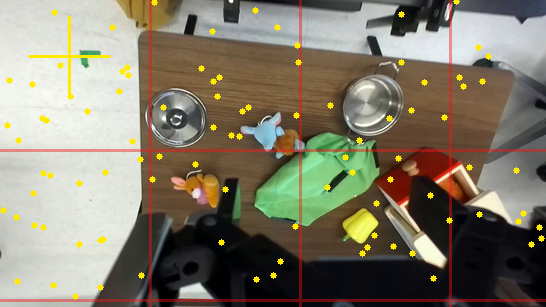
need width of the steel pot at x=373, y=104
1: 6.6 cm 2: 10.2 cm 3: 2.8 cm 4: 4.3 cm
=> 2
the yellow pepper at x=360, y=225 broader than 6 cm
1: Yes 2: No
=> 1
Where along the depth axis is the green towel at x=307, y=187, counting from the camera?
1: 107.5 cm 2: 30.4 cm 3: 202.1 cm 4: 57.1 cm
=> 4
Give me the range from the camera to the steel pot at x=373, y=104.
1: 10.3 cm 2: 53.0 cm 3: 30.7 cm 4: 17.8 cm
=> 2
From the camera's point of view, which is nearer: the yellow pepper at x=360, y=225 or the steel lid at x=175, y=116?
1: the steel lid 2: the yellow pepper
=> 1
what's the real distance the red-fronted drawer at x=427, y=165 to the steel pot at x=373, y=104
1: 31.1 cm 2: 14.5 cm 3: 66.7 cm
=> 2
